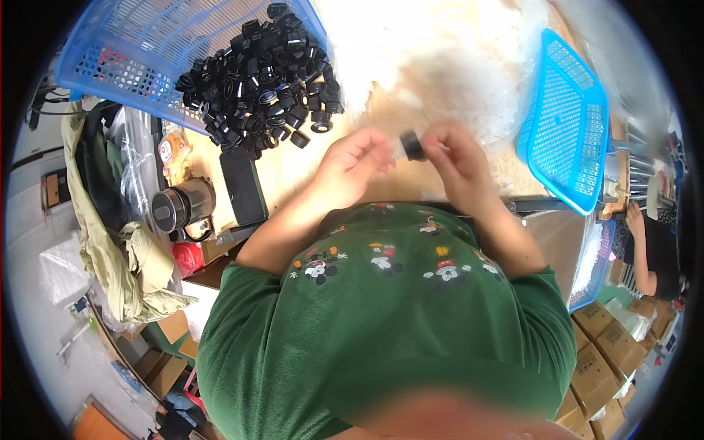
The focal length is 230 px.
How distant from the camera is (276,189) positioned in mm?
410

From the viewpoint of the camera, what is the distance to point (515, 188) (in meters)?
0.37

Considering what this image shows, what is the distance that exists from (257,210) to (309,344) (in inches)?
12.65

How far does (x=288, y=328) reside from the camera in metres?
0.18

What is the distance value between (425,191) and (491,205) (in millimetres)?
175

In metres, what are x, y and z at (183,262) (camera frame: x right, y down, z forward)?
(-0.463, 0.085, 0.494)

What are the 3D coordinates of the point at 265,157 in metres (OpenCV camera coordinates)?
(-0.163, -0.142, 0.393)

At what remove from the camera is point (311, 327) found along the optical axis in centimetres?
18.0

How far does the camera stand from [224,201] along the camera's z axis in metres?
0.45

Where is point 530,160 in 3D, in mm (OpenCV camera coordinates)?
(304, -121, 275)

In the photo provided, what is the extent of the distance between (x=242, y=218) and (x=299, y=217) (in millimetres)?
226

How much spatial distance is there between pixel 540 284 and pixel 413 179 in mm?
279

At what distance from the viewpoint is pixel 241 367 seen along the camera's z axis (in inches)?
5.84

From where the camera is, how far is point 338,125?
366mm

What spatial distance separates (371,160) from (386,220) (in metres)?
0.11

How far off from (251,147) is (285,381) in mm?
383

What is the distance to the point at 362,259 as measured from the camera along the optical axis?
0.23 meters

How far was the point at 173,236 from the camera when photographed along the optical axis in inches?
18.79
